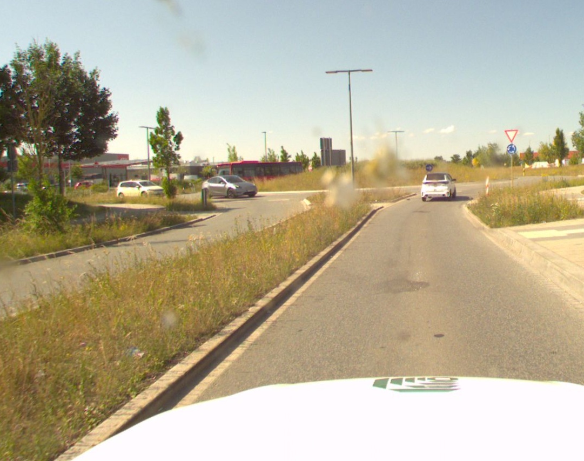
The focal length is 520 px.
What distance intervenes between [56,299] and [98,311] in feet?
2.62

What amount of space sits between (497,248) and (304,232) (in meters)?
4.33

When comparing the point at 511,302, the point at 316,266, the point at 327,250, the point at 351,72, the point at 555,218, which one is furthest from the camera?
the point at 351,72

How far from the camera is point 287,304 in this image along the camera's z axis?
268 inches

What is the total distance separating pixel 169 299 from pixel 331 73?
963 inches

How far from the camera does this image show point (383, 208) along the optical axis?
76.4 feet

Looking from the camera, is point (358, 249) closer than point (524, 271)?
No

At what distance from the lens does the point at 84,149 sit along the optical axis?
96.0ft

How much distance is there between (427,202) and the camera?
1014 inches

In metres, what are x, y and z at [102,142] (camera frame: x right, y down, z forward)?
(-9.42, -4.69, 30.15)

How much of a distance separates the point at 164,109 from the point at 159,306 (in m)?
31.2

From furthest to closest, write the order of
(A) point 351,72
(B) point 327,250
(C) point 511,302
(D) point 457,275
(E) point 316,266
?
(A) point 351,72
(B) point 327,250
(E) point 316,266
(D) point 457,275
(C) point 511,302

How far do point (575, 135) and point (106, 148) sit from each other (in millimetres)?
63694

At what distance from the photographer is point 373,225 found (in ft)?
54.6

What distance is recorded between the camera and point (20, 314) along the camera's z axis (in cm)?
596

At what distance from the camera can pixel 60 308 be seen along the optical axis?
5.83 meters

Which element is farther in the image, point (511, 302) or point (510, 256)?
point (510, 256)

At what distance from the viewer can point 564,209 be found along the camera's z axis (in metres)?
13.4

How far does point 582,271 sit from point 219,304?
471 centimetres

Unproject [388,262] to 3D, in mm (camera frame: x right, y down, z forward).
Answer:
(1874, 589, 9692)

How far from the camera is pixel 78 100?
91.8 feet

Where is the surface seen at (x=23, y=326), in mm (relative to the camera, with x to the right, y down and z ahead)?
(-2320, 823, 5559)

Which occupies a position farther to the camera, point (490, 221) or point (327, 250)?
point (490, 221)
